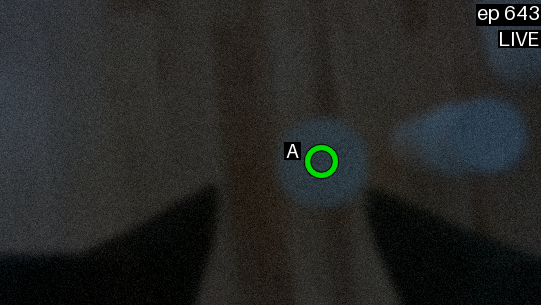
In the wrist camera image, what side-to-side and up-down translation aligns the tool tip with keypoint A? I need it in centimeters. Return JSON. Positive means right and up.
{"right_cm": 1.4, "up_cm": 0.7}
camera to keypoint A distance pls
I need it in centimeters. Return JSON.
{"answer_cm": 13.4}
